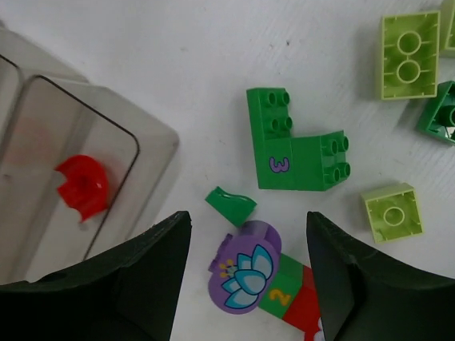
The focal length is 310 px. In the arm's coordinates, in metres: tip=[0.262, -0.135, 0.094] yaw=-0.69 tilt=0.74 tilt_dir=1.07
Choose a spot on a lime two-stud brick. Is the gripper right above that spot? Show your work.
Lime two-stud brick: pixel (408, 57)
Spot straight below the gripper: (269, 188)
Offset right in the picture ~ 0.085 m
Offset up in the picture ~ 0.083 m
Picture right, in the arm's axes = (cos(yaw), sin(yaw)) = (cos(-0.69), sin(-0.69)) = (0.771, -0.637)
Picture up, in the arm's axes = (-sin(yaw), cos(yaw)) = (0.637, 0.771)
Move = offset right * picture right + offset up * picture up = 0.085 * (0.771, -0.637) + 0.083 * (0.637, 0.771) = (0.118, 0.010) m
Goal = tip + move = (0.262, -0.135) + (0.118, 0.010) = (0.380, -0.125) m
Distance to move = sqrt(0.118**2 + 0.010**2) = 0.118 m
Lined up (within 0.02 m)? 0.118 >= 0.02, so no
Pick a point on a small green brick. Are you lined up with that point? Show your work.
Small green brick: pixel (392, 205)
Spot straight below the gripper: (269, 188)
Offset right in the picture ~ 0.081 m
Offset up in the picture ~ -0.007 m
Picture right, in the arm's axes = (cos(yaw), sin(yaw)) = (cos(-0.69), sin(-0.69)) = (0.771, -0.637)
Picture up, in the arm's axes = (-sin(yaw), cos(yaw)) = (0.637, 0.771)
Move = offset right * picture right + offset up * picture up = 0.081 * (0.771, -0.637) + (-0.007) * (0.637, 0.771) = (0.058, -0.057) m
Goal = tip + move = (0.262, -0.135) + (0.058, -0.057) = (0.320, -0.192) m
Distance to move = sqrt(0.058**2 + (-0.057)**2) = 0.081 m
Lined up (within 0.02 m)? 0.081 >= 0.02, so no
